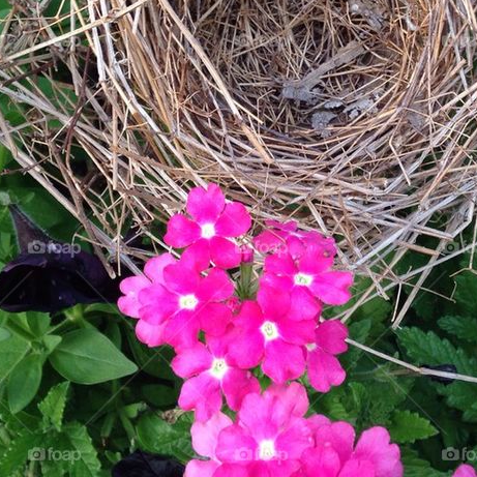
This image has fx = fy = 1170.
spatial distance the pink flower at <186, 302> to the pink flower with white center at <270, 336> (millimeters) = 24
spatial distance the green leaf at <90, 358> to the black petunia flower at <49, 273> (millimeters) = 43
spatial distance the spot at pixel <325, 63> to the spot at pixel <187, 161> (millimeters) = 94
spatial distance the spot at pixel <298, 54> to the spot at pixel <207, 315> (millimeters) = 154
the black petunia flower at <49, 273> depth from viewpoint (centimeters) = 34.2
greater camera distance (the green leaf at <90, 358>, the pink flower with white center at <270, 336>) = green leaf
